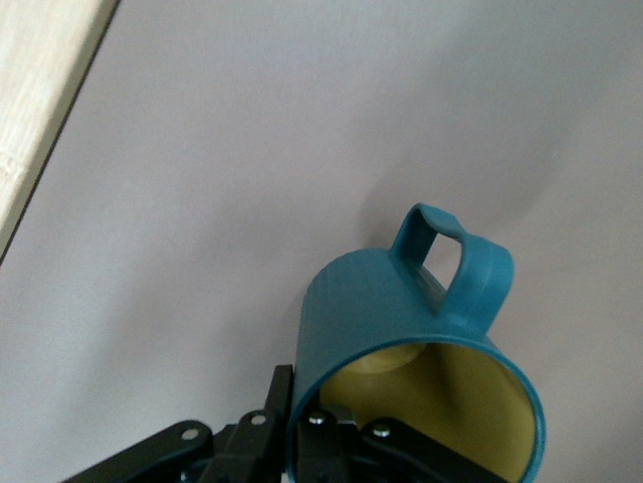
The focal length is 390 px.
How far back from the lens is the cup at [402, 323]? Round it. 12 cm
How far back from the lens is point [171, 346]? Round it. 30 cm
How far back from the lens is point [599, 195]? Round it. 26 cm
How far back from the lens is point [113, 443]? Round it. 33 cm
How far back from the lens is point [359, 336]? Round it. 12 cm
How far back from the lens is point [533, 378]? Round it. 31 cm
